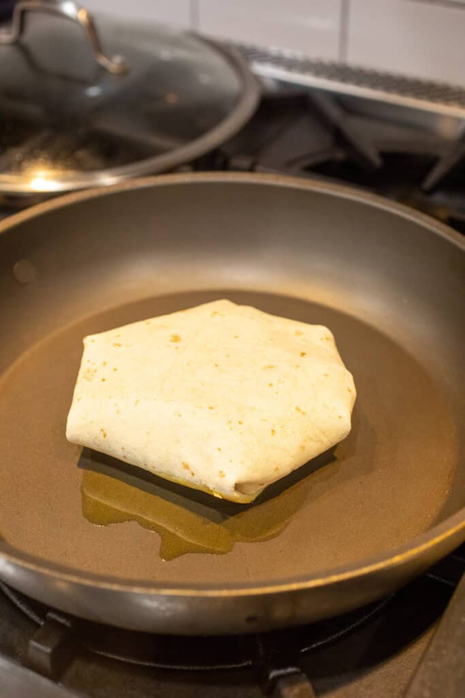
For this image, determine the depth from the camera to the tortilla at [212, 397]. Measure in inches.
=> Approximately 22.9 inches
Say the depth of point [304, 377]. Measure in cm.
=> Approximately 59.7 centimetres
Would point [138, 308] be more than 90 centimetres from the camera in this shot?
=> No
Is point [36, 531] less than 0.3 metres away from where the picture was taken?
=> No
